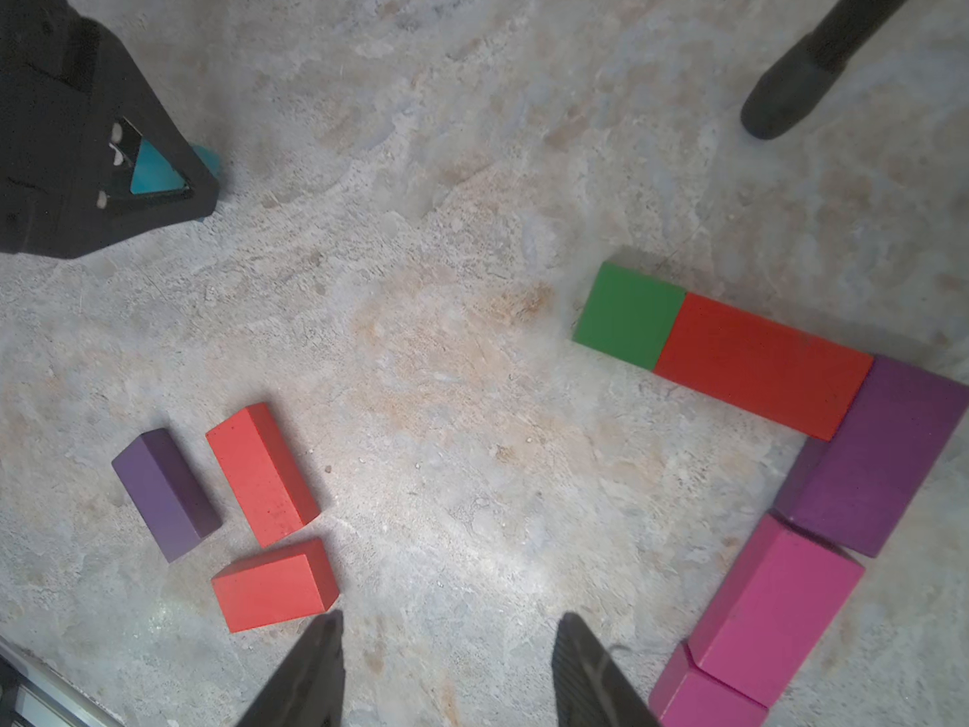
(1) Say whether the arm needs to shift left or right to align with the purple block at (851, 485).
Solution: right
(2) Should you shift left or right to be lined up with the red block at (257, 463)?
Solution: left
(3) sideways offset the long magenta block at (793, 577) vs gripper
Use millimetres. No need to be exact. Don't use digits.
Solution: right one hundred twenty-four millimetres
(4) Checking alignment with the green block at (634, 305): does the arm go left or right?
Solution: right
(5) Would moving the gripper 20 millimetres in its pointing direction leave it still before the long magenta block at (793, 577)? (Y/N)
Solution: Y
